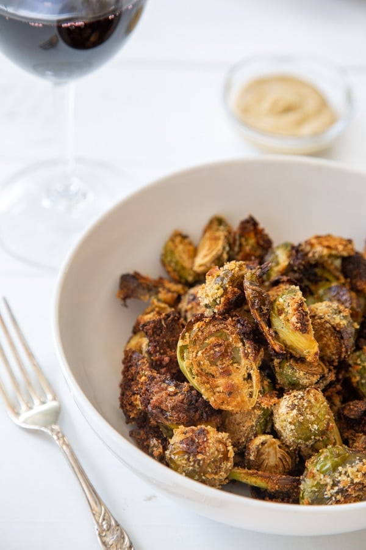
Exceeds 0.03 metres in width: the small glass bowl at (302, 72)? yes
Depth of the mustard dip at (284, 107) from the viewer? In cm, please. 55.7 centimetres.
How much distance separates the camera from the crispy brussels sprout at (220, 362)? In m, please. It's about 0.387 metres away.
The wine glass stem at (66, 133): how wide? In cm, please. It's about 0.7 centimetres across.
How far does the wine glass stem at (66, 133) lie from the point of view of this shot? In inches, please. Looks like 21.0 inches.
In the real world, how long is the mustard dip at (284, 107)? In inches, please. It measures roughly 2.2 inches.
